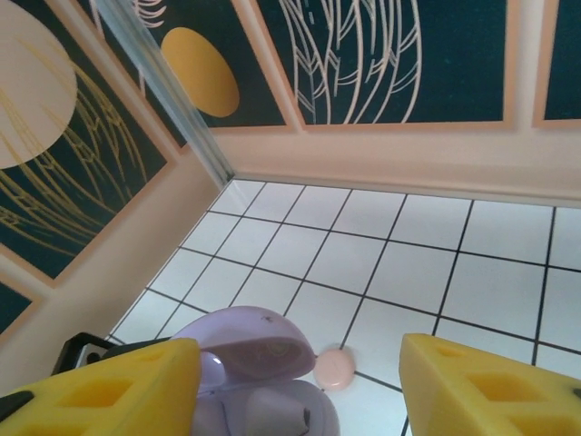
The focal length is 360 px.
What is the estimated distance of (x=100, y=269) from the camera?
668mm

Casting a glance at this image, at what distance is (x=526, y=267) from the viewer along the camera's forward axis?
434 mm

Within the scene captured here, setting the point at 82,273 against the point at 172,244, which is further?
the point at 172,244

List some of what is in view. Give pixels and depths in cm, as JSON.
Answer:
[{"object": "white-tiled counter", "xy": [408, 273], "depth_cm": 49.0}]

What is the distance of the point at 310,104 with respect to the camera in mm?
594

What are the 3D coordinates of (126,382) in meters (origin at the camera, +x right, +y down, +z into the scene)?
(-0.032, 0.031, 0.070)

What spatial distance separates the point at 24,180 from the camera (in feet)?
1.826

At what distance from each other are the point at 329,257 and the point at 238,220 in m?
0.229

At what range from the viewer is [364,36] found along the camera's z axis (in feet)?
1.522

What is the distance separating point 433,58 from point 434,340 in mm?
451

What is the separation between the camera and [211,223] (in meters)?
0.735

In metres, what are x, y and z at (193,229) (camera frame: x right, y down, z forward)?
(-0.200, 0.016, 0.745)

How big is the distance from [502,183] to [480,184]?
0.030 metres

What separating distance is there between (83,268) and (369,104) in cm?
56.7

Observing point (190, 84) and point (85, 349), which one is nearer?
point (85, 349)

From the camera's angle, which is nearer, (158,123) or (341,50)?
(341,50)

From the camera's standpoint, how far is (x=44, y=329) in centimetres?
60.2

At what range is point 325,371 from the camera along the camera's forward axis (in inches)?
16.62
